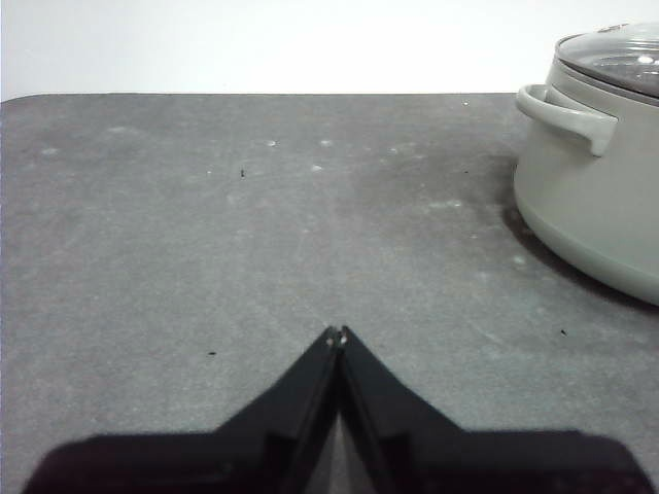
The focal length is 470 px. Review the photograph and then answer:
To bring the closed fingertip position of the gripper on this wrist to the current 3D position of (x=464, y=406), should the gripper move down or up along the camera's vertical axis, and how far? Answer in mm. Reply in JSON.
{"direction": "down", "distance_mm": 57}

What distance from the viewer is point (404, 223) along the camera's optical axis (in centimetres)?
40.2

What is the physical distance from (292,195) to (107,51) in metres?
0.415

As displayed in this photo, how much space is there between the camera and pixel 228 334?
28.7cm

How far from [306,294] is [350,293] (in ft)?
0.100

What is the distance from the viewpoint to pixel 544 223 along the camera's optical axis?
0.341m

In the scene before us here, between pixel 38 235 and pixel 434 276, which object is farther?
pixel 38 235

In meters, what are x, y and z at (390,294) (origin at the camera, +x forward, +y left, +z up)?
(0.322, -0.037, -0.033)

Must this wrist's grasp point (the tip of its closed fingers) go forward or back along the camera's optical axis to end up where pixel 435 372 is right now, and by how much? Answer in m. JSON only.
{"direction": "forward", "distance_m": 0.135}

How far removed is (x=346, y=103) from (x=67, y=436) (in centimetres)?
55.6

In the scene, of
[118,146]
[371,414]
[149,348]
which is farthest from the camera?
[118,146]

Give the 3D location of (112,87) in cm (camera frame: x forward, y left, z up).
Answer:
(67.9, 32.4, 23.1)

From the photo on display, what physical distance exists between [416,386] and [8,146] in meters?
0.513

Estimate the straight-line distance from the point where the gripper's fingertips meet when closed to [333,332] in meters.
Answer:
0.009

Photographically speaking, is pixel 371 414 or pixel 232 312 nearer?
pixel 371 414

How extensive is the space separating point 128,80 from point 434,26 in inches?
17.69

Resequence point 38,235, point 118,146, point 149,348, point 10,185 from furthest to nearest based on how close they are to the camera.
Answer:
point 118,146 → point 10,185 → point 38,235 → point 149,348

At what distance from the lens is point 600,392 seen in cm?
25.8

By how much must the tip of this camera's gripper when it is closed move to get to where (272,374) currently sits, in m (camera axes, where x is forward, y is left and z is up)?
(0.131, 0.036, -0.044)

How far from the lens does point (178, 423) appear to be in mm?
236

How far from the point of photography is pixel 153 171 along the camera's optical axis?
47.1cm

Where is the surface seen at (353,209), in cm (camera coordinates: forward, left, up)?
(42.0, -1.5, 3.5)

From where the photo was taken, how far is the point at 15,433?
0.229m

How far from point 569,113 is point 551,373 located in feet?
0.500

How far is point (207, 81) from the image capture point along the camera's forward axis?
69.0cm

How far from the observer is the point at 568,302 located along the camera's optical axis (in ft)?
1.052
